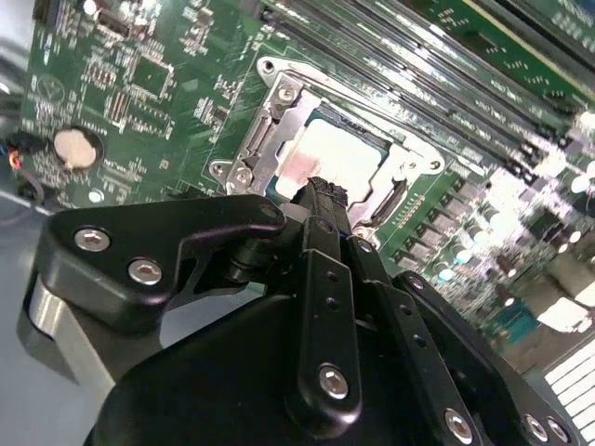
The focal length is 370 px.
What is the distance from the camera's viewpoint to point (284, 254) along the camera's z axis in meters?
0.112

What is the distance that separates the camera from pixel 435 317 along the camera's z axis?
4.16 inches

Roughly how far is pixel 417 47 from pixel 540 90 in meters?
0.055

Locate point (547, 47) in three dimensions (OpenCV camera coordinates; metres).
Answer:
(0.104, -0.072, 0.151)

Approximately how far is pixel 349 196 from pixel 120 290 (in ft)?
0.455

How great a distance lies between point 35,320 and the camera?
0.070 m

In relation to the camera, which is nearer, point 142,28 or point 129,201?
point 142,28

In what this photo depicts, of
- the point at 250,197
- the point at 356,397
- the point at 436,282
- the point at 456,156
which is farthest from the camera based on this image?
the point at 436,282

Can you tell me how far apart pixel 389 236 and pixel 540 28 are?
11.5 centimetres

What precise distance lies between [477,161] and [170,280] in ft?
0.547

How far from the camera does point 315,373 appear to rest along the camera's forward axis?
62mm

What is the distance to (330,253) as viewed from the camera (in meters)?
0.109

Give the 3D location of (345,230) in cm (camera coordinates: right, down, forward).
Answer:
(1.8, 0.3, 13.4)

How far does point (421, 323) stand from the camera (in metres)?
0.092

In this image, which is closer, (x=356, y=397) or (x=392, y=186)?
(x=356, y=397)

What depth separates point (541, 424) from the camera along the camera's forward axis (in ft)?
0.264

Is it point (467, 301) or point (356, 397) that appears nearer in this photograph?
point (356, 397)

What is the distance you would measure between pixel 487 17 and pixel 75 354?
0.496ft

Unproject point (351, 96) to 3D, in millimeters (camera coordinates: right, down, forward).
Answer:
(26, -57, 168)

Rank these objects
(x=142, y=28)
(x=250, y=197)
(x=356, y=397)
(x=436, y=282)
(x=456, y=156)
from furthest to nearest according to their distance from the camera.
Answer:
(x=436, y=282)
(x=456, y=156)
(x=142, y=28)
(x=250, y=197)
(x=356, y=397)

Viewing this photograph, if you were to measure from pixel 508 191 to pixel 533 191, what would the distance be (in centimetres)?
1.3

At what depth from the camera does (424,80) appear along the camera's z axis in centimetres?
16.3

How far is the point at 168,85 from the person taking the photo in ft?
0.555
